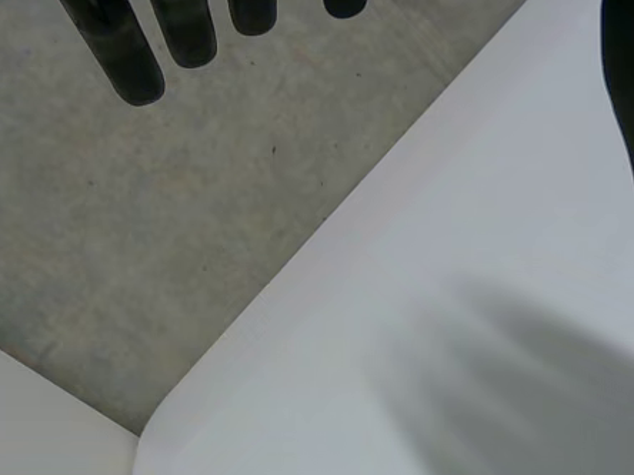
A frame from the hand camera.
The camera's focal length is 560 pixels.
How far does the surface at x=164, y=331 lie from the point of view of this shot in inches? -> 26.3 in.
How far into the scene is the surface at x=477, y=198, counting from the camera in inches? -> 15.7 in.
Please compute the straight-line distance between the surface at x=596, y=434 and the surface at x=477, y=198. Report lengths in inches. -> 8.7 in.
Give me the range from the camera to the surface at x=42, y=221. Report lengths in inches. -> 24.3 in.
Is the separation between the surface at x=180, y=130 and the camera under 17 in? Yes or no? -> No.
